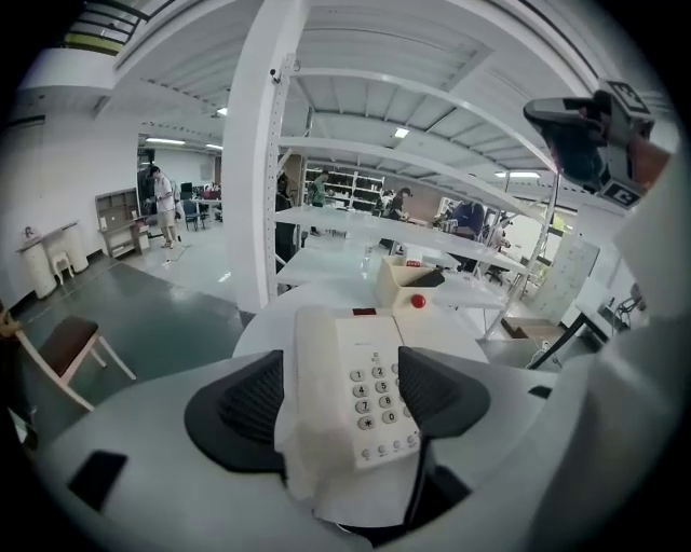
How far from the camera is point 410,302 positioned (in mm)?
339

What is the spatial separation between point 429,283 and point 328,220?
0.73m

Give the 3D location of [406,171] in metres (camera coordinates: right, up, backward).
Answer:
(0.482, 0.786, -1.100)

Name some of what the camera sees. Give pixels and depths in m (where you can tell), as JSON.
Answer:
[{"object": "handset", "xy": [321, 372]}, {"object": "keypad", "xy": [384, 403], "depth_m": 0.158}]

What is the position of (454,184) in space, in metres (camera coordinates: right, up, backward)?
(0.813, 0.654, -0.986)

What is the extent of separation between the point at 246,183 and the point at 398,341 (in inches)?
37.08

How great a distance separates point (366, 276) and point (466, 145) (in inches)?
58.71

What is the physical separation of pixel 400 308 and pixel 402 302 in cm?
1.9

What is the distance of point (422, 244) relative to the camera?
894 millimetres

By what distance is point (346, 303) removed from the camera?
1.295 ft

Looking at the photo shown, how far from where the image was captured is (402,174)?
1.23 metres

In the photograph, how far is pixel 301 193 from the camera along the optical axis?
1316mm

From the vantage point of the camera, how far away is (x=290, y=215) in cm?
93.0

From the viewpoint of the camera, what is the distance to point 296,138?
2.256 ft

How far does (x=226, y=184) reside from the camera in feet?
2.30

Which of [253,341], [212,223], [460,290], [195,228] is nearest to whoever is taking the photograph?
[253,341]

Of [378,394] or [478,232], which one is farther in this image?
[478,232]

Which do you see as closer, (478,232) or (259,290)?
(259,290)
